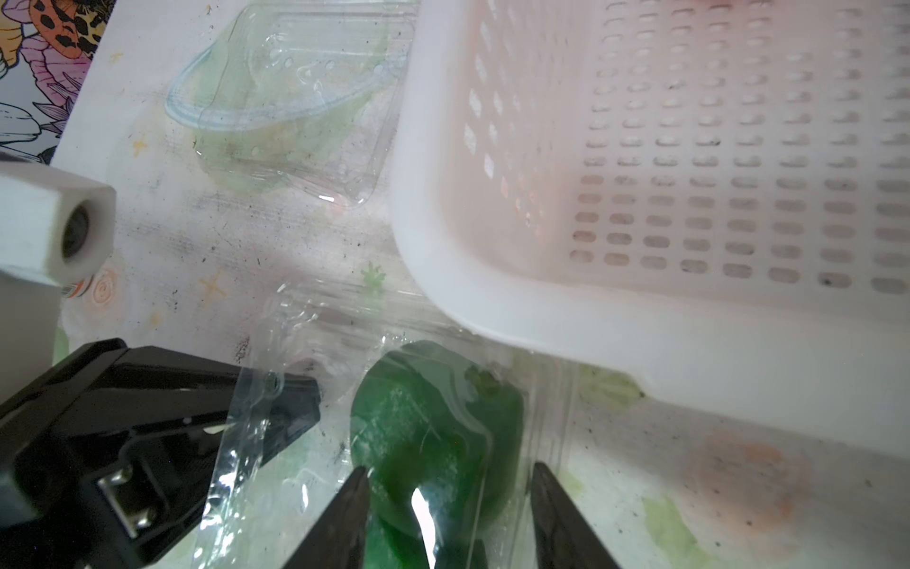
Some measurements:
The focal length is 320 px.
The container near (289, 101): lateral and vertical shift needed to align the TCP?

0.125 meters left and 0.104 meters up in the tool frame.

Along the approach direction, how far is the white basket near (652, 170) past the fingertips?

0.103 meters ahead.

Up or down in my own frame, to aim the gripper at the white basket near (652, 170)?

For pointing at the white basket near (652, 170), the required vertical shift in gripper coordinates is up.

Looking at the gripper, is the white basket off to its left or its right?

Hmm, right.

